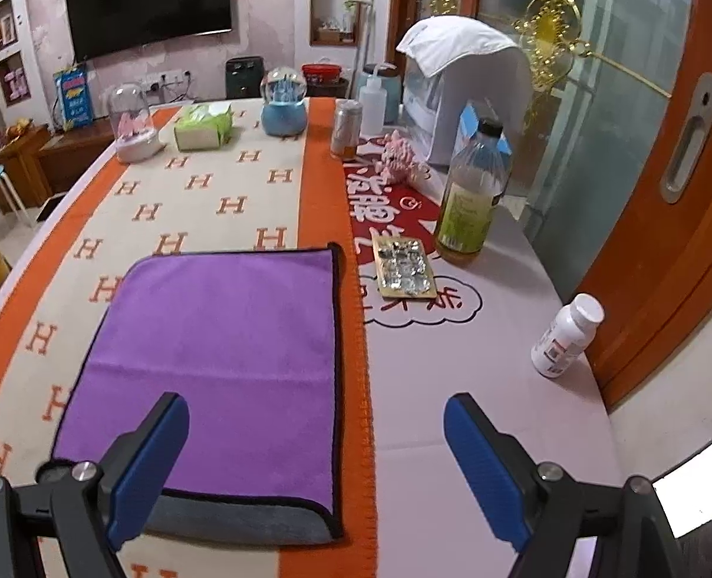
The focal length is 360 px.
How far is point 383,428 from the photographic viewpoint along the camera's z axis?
1.062ft

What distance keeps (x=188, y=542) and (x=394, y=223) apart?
48.9 centimetres

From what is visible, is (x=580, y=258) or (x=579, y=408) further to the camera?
(x=580, y=258)

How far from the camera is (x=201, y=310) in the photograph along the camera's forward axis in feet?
1.267

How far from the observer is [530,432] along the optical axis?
0.330m

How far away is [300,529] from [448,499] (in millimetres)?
135

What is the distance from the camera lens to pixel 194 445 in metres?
0.283

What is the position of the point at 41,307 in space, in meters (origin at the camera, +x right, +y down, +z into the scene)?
(-0.433, 0.024, 0.359)

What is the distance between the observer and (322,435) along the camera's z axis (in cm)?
30.8

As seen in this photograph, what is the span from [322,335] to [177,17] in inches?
85.72

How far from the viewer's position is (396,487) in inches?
11.21

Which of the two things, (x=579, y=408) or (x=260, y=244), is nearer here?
(x=579, y=408)

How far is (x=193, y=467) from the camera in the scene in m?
0.268

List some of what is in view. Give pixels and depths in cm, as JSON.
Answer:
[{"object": "oil bottle", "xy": [471, 198], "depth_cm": 41.6}, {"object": "blister pack", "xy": [404, 269], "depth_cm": 46.5}, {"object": "white pill bottle", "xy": [566, 337], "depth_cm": 33.5}]

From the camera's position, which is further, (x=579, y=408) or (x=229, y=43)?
(x=229, y=43)

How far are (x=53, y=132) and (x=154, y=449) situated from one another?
9.404 ft

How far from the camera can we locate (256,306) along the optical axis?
399mm

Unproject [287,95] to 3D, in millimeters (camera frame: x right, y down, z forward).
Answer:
(-134, -410, 675)
